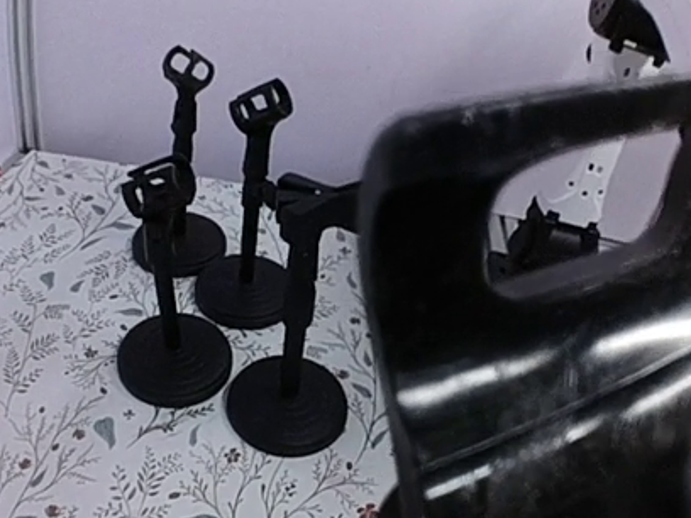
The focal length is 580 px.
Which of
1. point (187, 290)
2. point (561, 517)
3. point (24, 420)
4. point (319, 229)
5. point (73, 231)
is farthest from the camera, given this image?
point (73, 231)

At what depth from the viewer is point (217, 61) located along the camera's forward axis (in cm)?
77.6

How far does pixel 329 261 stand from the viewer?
708 millimetres

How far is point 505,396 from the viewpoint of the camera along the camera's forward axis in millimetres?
66

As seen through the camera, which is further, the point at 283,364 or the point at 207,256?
the point at 207,256

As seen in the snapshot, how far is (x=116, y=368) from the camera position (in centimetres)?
51.9

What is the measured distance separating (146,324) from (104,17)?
487 mm

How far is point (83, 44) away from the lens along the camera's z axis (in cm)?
77.6

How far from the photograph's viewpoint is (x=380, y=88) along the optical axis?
77.6 centimetres

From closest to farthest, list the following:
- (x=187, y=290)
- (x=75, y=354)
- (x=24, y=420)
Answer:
(x=24, y=420) → (x=75, y=354) → (x=187, y=290)

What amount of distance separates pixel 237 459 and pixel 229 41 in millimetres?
559

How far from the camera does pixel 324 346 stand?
58.7cm

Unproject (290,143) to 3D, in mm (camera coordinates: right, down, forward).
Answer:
(-82, -170, 837)

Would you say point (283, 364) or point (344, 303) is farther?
point (344, 303)

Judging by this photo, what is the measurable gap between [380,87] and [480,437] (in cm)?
75.6

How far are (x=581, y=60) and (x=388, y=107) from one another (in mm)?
277

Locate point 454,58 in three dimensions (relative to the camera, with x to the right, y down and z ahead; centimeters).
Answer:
(14.2, -27.1, 73.7)

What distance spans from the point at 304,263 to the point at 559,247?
0.306 metres

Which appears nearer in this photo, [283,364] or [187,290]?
[283,364]

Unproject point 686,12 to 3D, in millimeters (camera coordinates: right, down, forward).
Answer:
(243, -185, 344)

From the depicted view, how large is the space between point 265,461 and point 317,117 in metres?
0.507

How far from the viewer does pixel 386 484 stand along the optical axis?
1.520 feet

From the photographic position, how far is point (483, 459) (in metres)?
0.063
